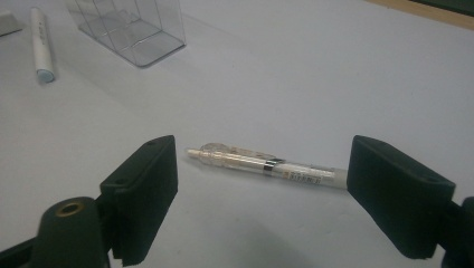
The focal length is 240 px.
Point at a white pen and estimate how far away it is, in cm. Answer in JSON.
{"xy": [216, 154], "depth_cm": 15.9}
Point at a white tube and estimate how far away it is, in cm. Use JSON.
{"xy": [44, 64], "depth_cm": 21.6}
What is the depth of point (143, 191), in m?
0.067
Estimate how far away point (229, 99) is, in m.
0.204
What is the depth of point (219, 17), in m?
0.297
